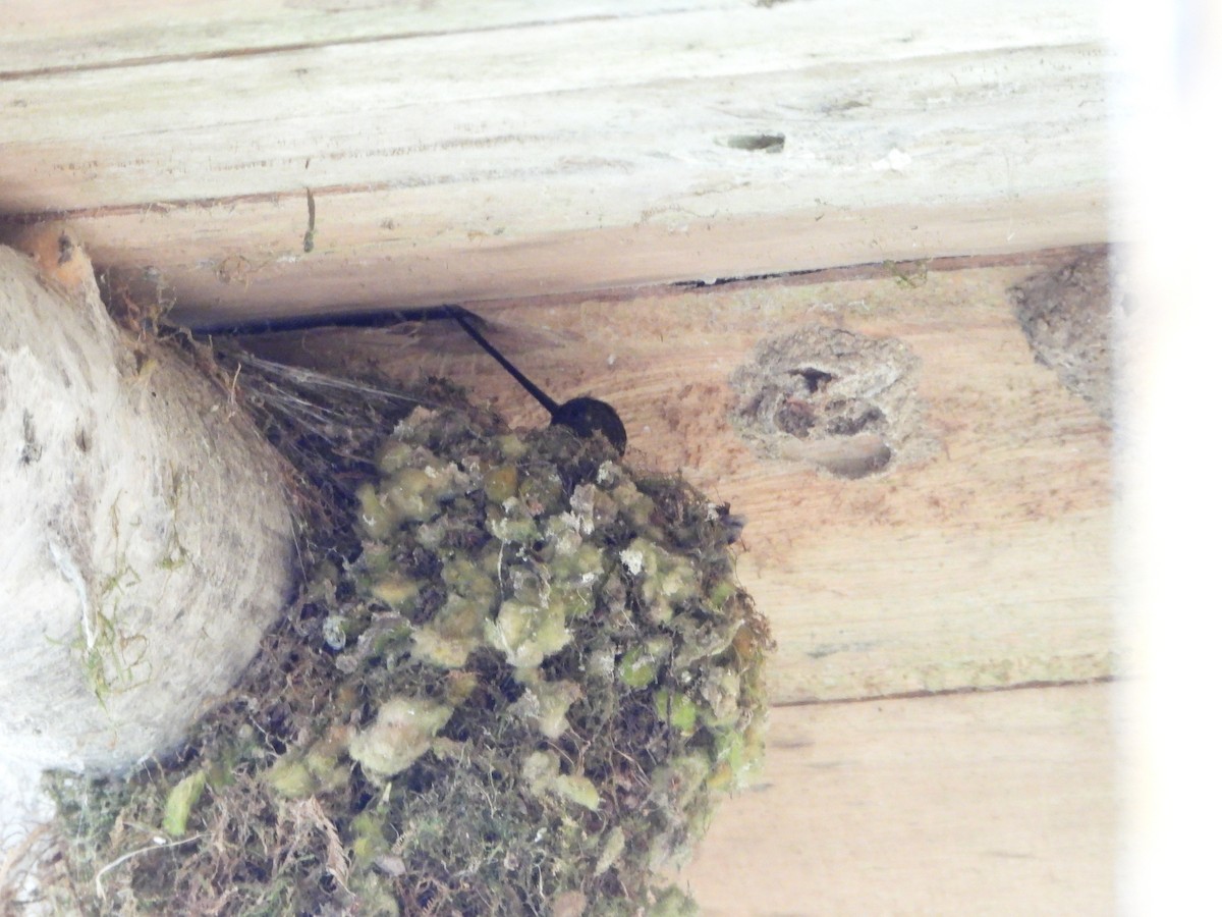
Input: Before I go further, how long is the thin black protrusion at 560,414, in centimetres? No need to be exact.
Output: 6 centimetres
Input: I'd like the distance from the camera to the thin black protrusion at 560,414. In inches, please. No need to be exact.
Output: 20 inches
